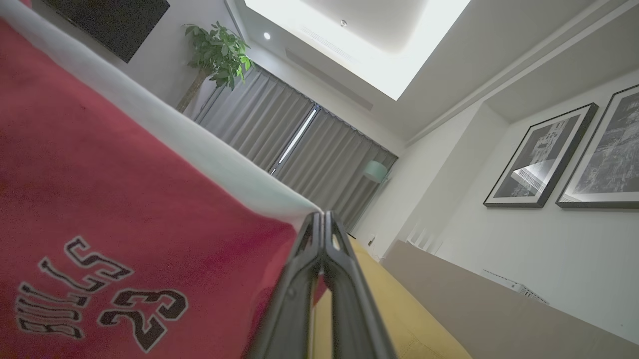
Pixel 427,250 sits 1.76 m from the camera.
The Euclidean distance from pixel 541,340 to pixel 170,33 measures 3.59 m.
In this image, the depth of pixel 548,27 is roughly 1.37 m.
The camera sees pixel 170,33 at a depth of 2.55 m.
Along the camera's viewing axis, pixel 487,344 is 0.69 m out.
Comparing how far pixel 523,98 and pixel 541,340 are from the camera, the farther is pixel 523,98.
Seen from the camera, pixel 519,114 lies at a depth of 1.75 m.
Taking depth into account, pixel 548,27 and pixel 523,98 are 0.41 m apart.
